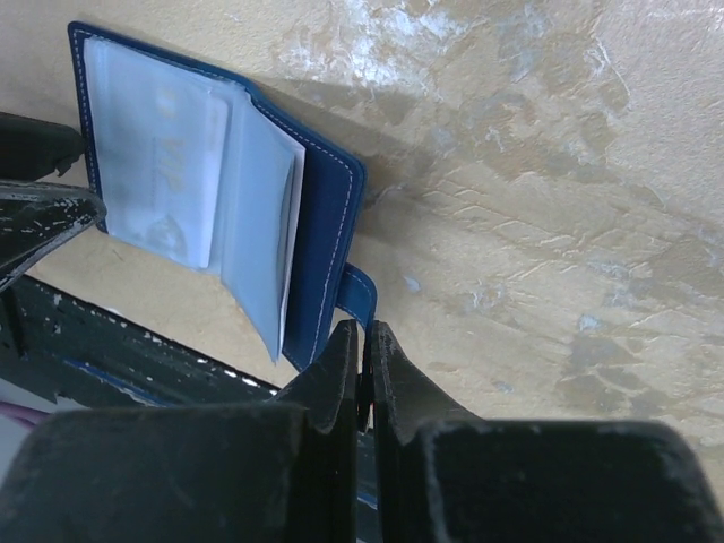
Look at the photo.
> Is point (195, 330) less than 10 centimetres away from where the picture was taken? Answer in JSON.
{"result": false}
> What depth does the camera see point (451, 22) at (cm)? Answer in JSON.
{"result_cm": 14.4}
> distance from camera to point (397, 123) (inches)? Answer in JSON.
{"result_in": 6.6}
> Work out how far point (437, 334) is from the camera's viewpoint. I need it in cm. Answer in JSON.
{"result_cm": 21.3}
